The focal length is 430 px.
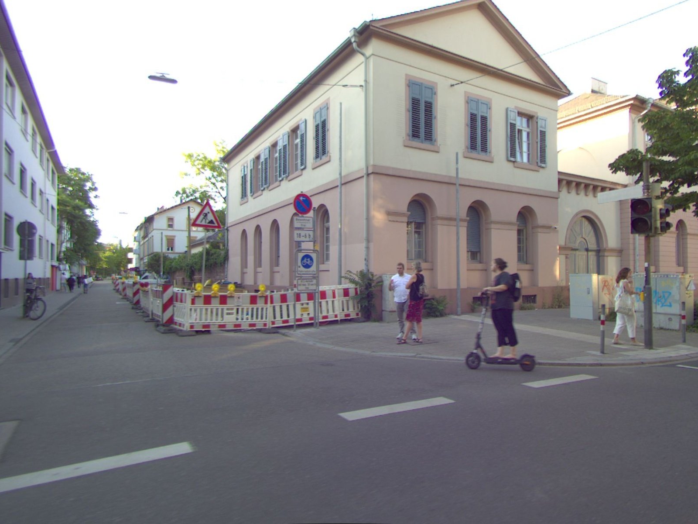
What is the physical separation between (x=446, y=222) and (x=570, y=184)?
8.13 meters

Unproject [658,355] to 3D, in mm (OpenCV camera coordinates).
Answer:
(5900, 1702, 8251)

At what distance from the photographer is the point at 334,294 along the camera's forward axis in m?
12.8

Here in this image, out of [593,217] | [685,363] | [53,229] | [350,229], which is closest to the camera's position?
[685,363]

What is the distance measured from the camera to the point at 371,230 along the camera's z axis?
43.6 ft

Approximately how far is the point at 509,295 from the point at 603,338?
4229 mm

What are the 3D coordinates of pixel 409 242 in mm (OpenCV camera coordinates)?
(2059, -630, 14649)

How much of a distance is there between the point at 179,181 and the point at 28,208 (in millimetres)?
12727

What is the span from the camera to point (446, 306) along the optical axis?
581 inches

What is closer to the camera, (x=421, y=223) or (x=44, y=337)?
(x=44, y=337)

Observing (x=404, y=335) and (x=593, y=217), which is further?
(x=593, y=217)

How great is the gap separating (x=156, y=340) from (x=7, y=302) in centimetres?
1534

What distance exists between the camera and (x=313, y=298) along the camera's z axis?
12246 millimetres

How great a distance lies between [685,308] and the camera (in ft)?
39.9

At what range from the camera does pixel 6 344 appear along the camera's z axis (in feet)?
28.9

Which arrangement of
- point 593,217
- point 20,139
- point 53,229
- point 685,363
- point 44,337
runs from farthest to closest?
point 53,229 → point 20,139 → point 593,217 → point 44,337 → point 685,363

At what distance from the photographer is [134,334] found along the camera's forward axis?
10.0m

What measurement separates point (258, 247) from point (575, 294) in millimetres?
15385

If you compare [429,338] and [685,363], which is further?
[429,338]

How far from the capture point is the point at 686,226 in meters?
24.2

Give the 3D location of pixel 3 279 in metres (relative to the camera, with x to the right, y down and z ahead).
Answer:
(-15.47, 0.76, 19.02)

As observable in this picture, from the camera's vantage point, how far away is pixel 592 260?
20.5 metres

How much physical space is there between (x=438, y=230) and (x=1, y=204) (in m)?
18.4
